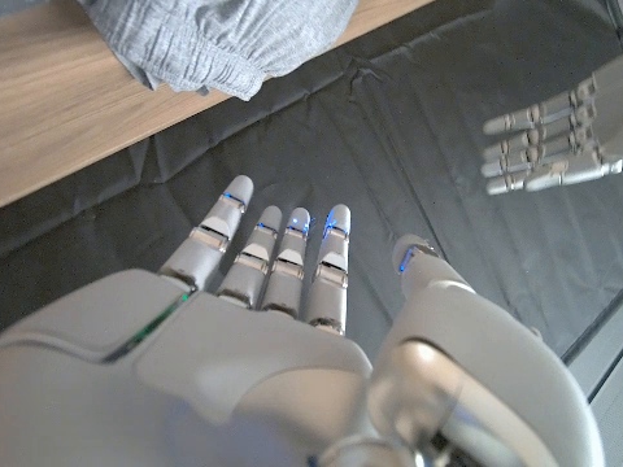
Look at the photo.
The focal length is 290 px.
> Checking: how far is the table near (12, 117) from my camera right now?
10 in
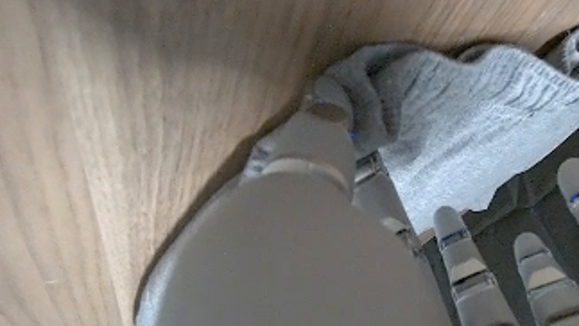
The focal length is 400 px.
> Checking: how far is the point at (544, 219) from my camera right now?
24 in
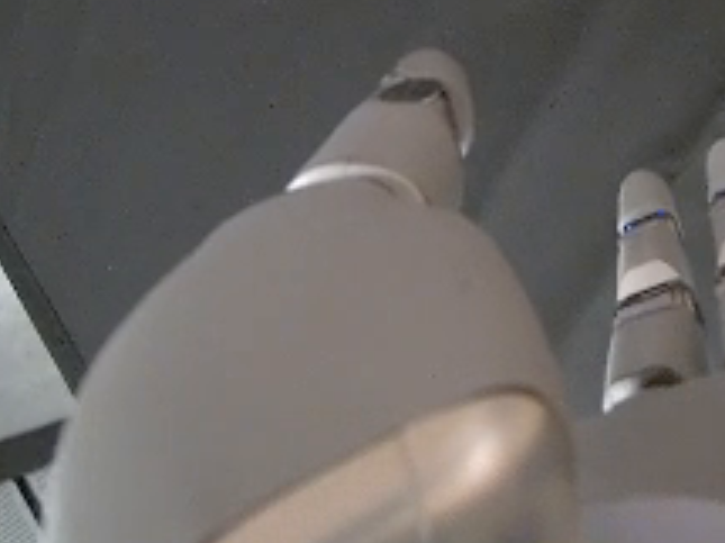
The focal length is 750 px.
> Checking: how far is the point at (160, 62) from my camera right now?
26 in
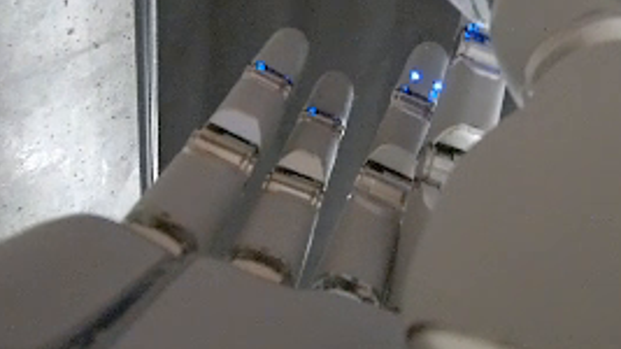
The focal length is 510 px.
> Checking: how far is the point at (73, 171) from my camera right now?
29 in
